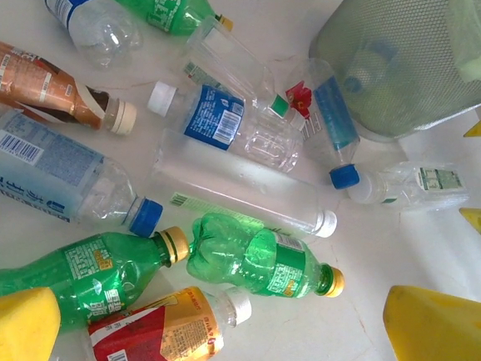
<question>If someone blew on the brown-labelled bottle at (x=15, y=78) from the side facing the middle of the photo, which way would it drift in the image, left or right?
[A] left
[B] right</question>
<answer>[A]</answer>
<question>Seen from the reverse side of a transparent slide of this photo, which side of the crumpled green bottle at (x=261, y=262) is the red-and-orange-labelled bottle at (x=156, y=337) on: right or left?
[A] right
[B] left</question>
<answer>[A]</answer>
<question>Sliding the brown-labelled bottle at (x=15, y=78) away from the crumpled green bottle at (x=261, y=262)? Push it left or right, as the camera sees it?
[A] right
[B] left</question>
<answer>[B]</answer>
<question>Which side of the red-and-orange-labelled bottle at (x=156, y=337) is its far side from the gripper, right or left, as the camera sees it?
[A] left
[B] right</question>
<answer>[A]</answer>
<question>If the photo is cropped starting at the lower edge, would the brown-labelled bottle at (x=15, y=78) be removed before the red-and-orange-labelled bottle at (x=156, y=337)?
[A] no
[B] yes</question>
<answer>[A]</answer>
